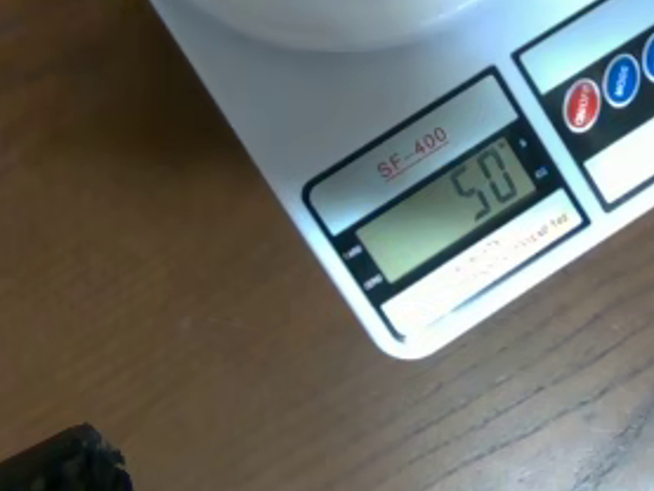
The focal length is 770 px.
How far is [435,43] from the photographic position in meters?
0.217

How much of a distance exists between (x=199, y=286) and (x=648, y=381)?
0.471ft

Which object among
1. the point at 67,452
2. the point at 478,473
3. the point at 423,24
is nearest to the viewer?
the point at 67,452

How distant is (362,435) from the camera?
9.56 inches

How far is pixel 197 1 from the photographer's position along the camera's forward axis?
0.211m

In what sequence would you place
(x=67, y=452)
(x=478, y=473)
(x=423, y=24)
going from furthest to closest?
(x=478, y=473), (x=423, y=24), (x=67, y=452)

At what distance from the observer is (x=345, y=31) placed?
21.0cm

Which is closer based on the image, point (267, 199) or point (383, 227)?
point (383, 227)

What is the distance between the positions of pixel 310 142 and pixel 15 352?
0.369ft

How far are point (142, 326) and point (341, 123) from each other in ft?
0.292

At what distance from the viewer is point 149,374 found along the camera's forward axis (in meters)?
0.251

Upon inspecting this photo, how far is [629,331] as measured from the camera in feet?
0.762

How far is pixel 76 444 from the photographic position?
9.9 cm

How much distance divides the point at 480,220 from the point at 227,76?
82 mm

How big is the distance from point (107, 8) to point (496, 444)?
0.182 m

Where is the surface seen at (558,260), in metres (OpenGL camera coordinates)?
(0.069, -0.005, -0.221)

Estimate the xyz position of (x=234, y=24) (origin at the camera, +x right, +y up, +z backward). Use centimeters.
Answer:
(-2.4, 6.0, -21.3)

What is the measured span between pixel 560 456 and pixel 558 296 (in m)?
0.051

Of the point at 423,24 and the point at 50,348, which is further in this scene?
the point at 50,348

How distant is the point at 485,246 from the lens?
0.726 feet

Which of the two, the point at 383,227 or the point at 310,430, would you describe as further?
the point at 310,430

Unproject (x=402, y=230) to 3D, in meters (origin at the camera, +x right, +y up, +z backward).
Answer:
(0.022, 0.004, -0.222)

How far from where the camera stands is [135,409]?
25.2cm
